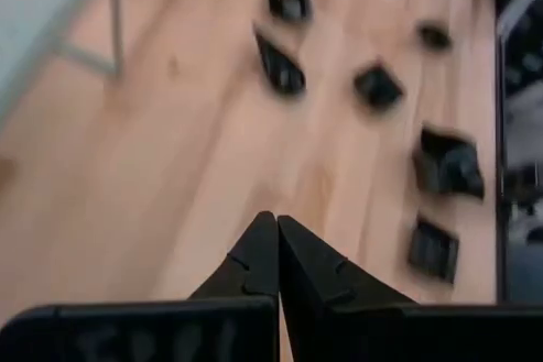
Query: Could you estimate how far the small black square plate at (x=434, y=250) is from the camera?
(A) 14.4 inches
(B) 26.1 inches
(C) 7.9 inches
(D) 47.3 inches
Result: (A)
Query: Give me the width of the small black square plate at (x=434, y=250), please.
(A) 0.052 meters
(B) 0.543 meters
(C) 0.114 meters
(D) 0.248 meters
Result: (A)
